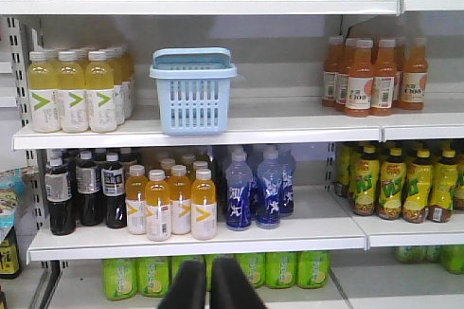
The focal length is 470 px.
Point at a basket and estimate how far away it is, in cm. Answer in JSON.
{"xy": [193, 94], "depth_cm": 95.7}
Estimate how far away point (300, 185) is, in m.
1.47
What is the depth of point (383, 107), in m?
1.26
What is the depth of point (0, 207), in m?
1.22
